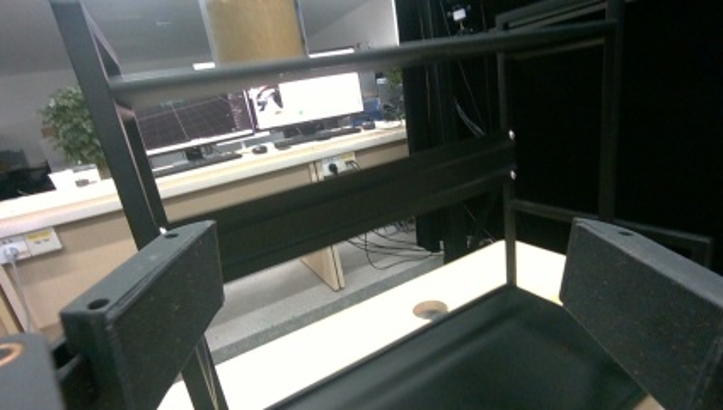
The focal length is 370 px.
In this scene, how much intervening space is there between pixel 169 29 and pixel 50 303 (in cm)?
395.6

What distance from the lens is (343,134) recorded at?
1798 millimetres

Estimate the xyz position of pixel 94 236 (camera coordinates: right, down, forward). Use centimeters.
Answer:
(-89.8, 10.9, 124.4)

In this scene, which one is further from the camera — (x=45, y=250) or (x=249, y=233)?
(x=45, y=250)

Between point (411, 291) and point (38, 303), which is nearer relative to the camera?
point (411, 291)

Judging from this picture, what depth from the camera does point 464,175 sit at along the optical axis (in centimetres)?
35.9

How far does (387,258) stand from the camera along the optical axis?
2079 millimetres

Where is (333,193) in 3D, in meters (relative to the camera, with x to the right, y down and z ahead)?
(-0.021, -0.008, 0.301)

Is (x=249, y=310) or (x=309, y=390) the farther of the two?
(x=249, y=310)

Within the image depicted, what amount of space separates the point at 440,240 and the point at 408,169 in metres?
1.253

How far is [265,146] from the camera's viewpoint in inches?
67.15

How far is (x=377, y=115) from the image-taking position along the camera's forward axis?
82.69 inches

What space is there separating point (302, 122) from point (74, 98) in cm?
216.9

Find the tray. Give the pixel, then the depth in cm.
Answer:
(476, 359), 32.9 cm

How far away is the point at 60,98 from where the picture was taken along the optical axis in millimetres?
2806

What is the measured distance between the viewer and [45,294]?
1205 millimetres

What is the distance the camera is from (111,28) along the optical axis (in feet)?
12.552

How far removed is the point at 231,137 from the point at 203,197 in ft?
1.858
